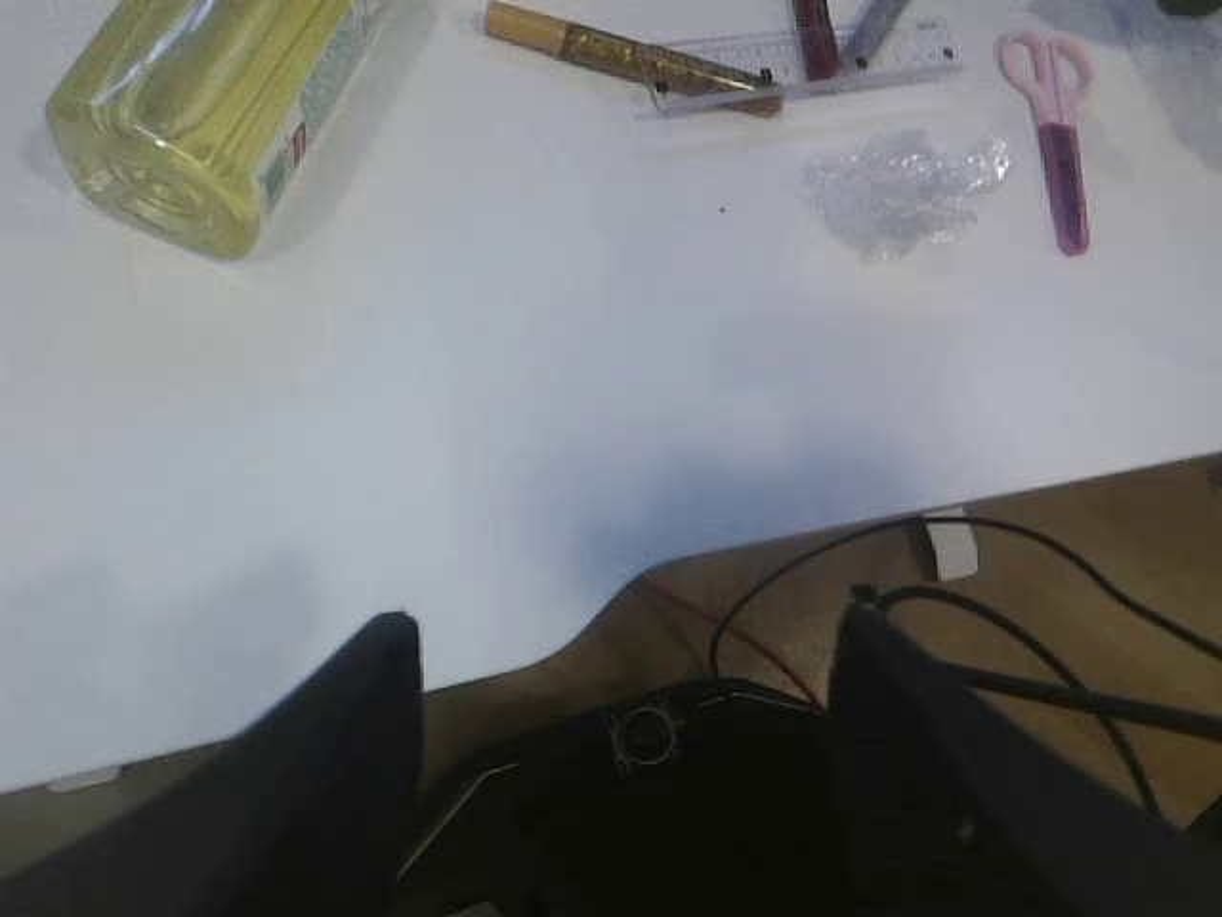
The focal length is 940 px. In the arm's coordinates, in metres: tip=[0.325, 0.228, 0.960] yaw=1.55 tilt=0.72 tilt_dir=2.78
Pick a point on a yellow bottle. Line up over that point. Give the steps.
Yellow bottle: pixel (184, 119)
Where the gripper would land: (447, 699)
Error right in the image ~ -0.090 m
Error up in the image ~ 0.159 m
Image right, in the arm's axes = (cos(yaw), sin(yaw)) = (cos(1.55), sin(1.55)) = (0.021, 1.000)
Image up, in the arm's axes = (-sin(yaw), cos(yaw)) = (-1.000, 0.021)
Move = error right * image right + error up * image up = -0.090 * (0.021, 1.000) + 0.159 * (-1.000, 0.021) = (-0.161, -0.087) m
New position = tip + move = (0.325, 0.228) + (-0.161, -0.087) = (0.164, 0.141) m
Length of the move = sqrt((-0.161)**2 + (-0.087)**2) = 0.183 m
Lined up before moving (within 0.02 m)? 0.183 >= 0.02, so no
